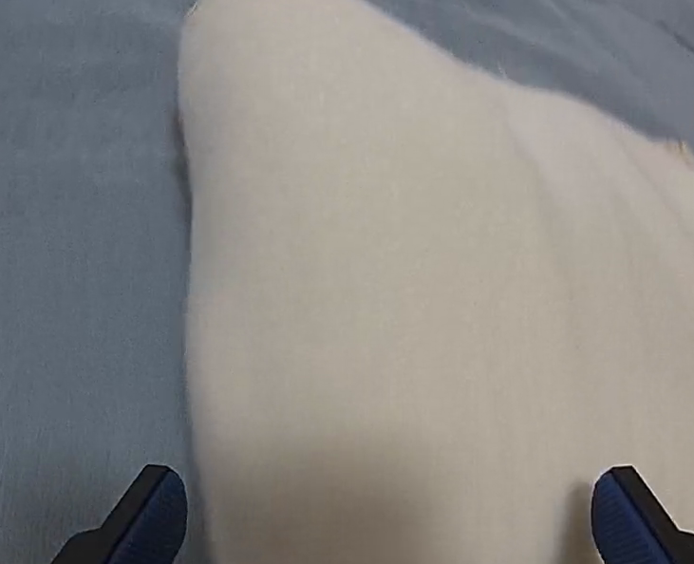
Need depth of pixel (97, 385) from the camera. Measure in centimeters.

17.7 centimeters

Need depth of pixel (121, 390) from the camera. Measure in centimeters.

17.8 centimeters

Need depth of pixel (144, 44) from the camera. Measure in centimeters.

27.0 centimeters

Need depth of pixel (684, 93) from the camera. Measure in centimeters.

41.2 centimeters

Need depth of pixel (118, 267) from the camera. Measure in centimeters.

20.1 centimeters

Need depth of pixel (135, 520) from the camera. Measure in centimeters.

9.0 centimeters

